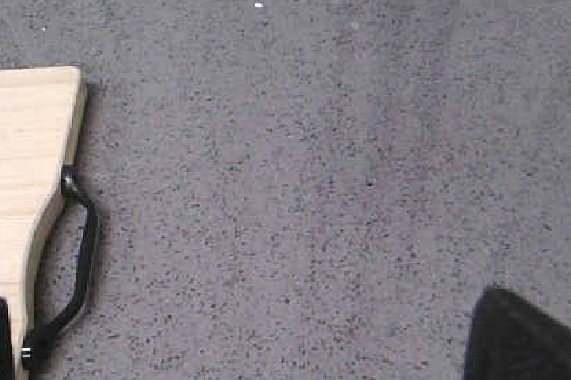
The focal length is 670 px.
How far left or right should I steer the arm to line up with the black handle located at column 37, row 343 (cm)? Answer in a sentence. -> Measured sideways from the fingers, the position of the black handle located at column 37, row 343 is 9.1 cm left.
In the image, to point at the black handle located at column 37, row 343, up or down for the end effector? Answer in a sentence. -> Going by the hand-eye camera, the hand must shift toward the black handle located at column 37, row 343 down.
